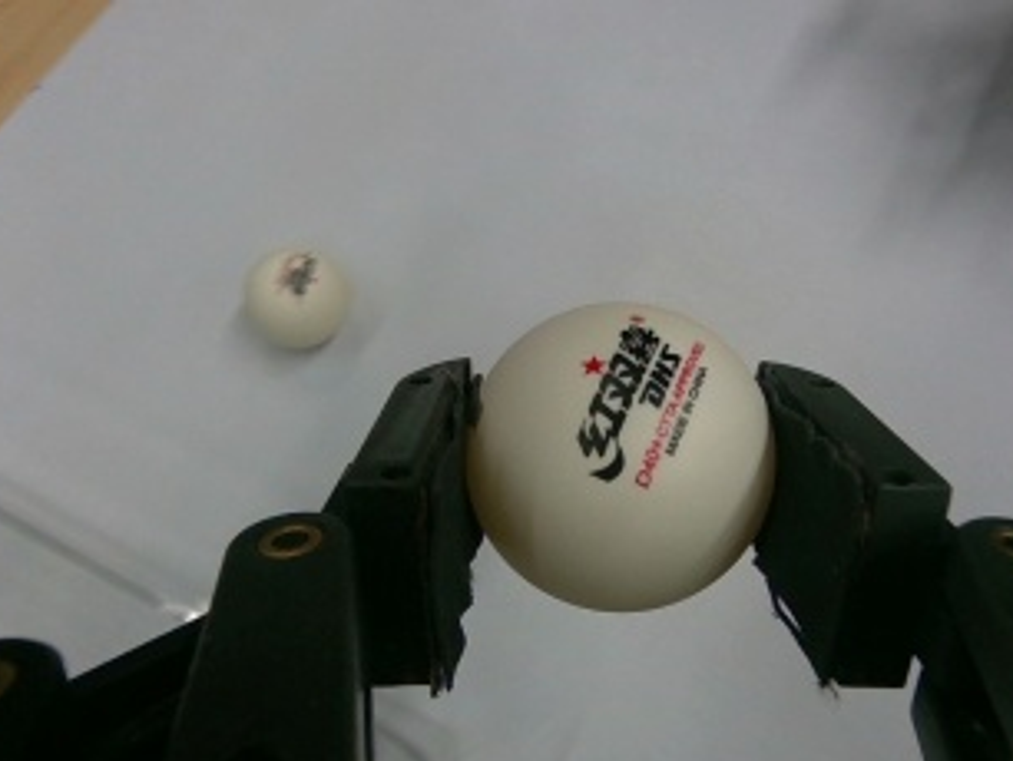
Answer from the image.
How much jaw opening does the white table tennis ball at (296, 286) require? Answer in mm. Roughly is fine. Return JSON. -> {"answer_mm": 37}
